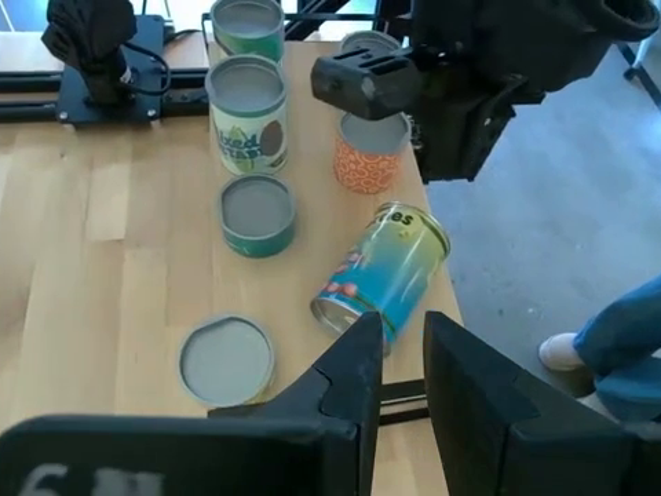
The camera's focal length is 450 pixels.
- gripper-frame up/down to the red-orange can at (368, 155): 0.4 cm up
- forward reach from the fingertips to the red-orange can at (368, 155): 28.8 cm
